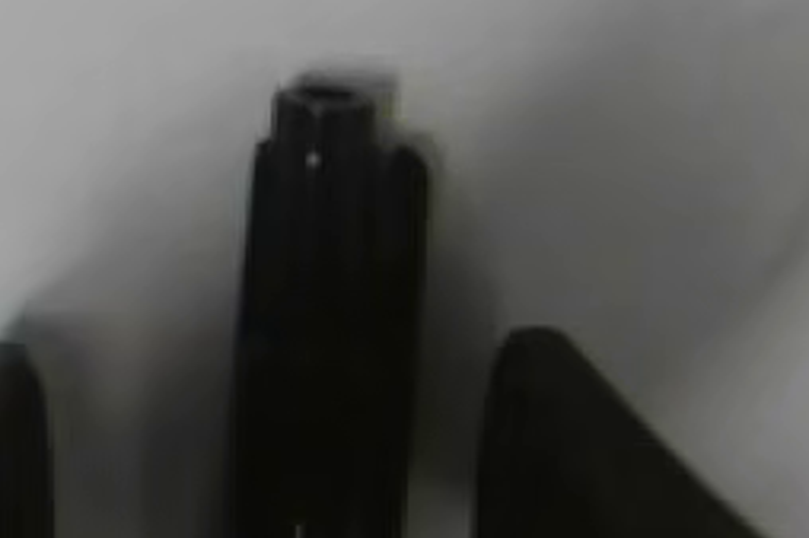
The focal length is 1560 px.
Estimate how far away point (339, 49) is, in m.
0.12
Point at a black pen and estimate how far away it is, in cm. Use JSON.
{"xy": [339, 195], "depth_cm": 11.3}
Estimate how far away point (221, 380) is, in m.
0.12
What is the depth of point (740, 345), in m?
0.12
